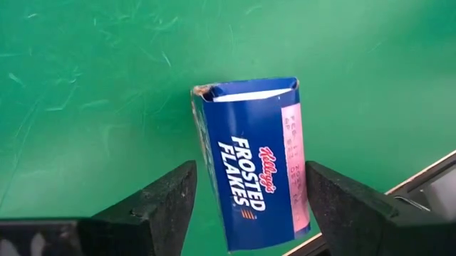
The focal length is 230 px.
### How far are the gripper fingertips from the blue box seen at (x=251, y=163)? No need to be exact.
1 in.

